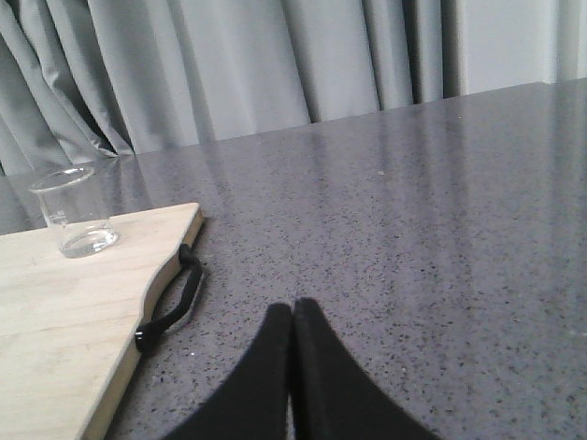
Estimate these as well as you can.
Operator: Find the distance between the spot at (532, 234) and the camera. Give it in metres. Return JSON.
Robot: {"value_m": 0.309}
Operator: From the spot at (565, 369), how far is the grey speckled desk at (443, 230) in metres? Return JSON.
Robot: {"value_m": 0.144}
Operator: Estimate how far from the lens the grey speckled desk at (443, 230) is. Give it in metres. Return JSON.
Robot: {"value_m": 0.336}
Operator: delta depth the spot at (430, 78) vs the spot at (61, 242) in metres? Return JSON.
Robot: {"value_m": 0.335}
